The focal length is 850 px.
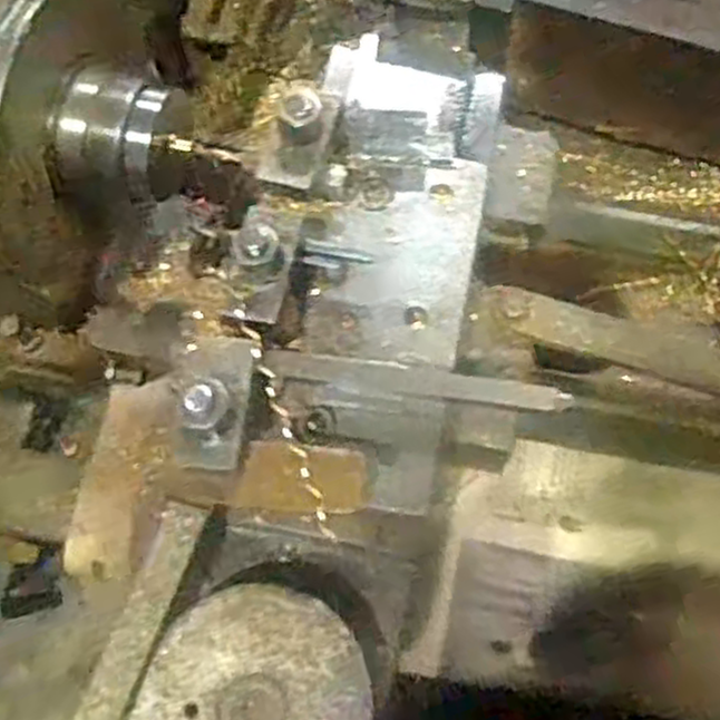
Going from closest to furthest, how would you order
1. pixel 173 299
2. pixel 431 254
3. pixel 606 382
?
pixel 431 254
pixel 606 382
pixel 173 299

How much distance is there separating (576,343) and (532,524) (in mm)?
146

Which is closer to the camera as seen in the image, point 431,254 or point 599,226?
point 431,254

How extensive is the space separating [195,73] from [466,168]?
12.98 inches

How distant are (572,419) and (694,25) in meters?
0.373

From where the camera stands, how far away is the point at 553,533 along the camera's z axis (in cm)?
53.2

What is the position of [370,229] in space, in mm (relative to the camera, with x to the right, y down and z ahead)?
(6, -65, 421)

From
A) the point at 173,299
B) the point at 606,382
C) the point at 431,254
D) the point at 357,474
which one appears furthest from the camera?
the point at 173,299

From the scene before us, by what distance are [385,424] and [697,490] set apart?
24.2 cm

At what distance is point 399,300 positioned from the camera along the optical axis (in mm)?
410

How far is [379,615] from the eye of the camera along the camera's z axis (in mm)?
423

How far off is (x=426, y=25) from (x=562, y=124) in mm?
196

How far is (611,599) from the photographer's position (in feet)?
1.742

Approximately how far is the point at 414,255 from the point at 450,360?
0.056 meters

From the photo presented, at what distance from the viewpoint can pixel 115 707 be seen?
0.388 meters

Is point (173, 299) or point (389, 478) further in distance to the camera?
point (173, 299)

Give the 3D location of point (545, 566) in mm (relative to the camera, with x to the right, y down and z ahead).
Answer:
(114, 122, 531)

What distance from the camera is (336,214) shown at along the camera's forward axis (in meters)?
0.423

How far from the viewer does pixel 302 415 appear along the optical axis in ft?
1.301

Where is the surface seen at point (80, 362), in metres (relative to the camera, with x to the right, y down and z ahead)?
(-0.150, -0.002, 0.496)

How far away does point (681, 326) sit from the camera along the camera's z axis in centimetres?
49.9

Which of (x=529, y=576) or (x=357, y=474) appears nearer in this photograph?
(x=357, y=474)

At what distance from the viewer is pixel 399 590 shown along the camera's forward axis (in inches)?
16.80
